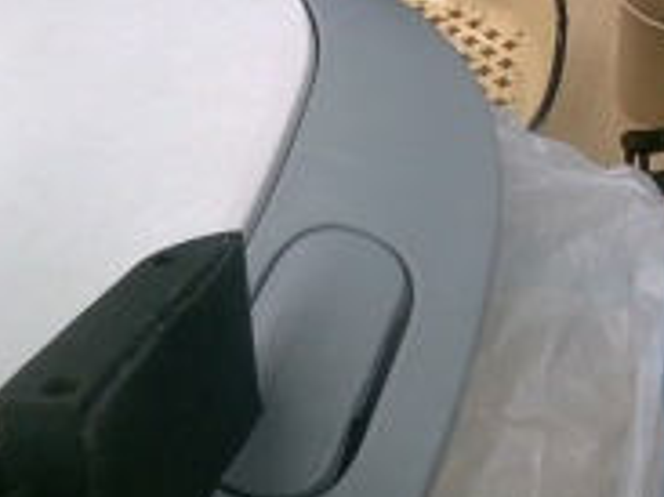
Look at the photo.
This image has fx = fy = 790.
Input: Next, the distance between the spot at (52, 117) and the spot at (517, 103).
A. 442 millimeters
B. 232 millimeters
Output: B
Input: dist the spot at (16, 208) to the spot at (255, 429)?
A. 37 millimeters
B. 82 millimeters
C. 55 millimeters
D. 25 millimeters
Output: C
Input: depth from camera for the spot at (640, 259)
A. 284 millimeters
B. 147 millimeters
Output: B
Input: The spot at (640, 259) from the spot at (154, 302), distance?
A. 104 millimeters
B. 36 millimeters
C. 61 millimeters
Output: A
Input: what is distance of the spot at (154, 302) to the camera
A. 30 millimeters
B. 48 millimeters
C. 77 millimeters
Output: C
Input: How far back is the spot at (517, 103) relative to the spot at (52, 117), as seen by the camera?
A. 92 millimeters
B. 190 millimeters
Output: B
Input: the camera and the spot at (16, 208) more than 300 millimeters apart?
A. No
B. Yes
Output: A
